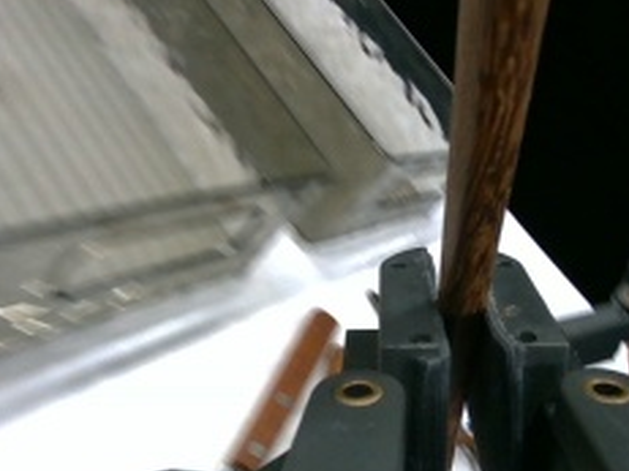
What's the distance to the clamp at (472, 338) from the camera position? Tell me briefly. Approximately 8.5 cm.
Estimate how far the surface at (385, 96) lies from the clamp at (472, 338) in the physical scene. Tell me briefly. Approximately 39.5 cm.
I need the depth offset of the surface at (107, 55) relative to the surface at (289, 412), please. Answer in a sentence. It's 9.3 cm deeper.
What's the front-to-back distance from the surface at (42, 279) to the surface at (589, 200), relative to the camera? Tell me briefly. Around 89.1 cm, I think.
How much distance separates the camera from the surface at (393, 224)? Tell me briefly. Depth: 40.5 cm.
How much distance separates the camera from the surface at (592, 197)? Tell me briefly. About 107.6 cm.
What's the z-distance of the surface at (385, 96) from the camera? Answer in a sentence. I'd say 45.9 cm.
